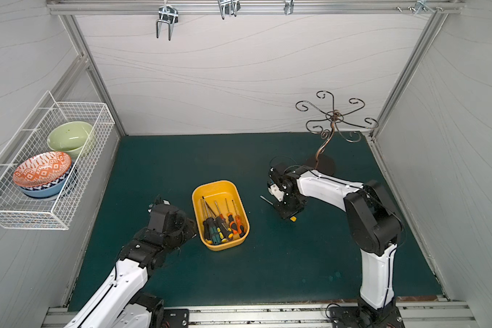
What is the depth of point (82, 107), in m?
0.780
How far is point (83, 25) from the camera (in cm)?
87.7
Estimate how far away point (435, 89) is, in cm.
90.0
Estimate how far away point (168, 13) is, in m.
0.793
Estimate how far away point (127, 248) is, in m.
0.581
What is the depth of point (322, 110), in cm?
86.5
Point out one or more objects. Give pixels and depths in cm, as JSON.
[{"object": "orange black grip screwdriver", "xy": [240, 229], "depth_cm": 90.6}, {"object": "green handle screwdriver", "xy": [211, 225], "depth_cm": 90.9}, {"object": "black yellow handle screwdriver", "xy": [207, 222], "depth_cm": 92.0}, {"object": "black yellow dotted screwdriver", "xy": [224, 228], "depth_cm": 89.0}, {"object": "green ceramic bowl", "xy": [71, 136], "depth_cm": 74.9}, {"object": "blue bowl", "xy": [53, 187], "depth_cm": 58.5}]
